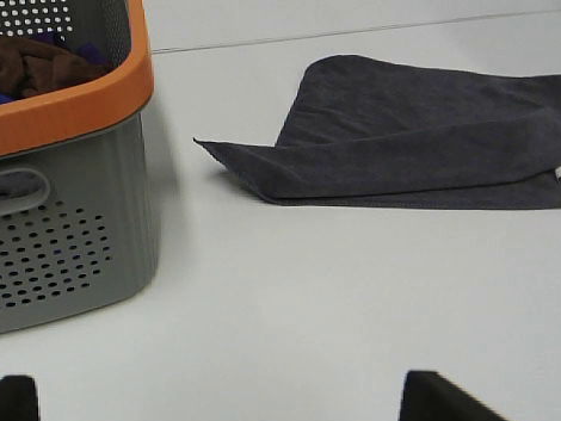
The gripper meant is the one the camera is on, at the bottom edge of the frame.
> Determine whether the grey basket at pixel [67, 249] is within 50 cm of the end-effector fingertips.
Yes
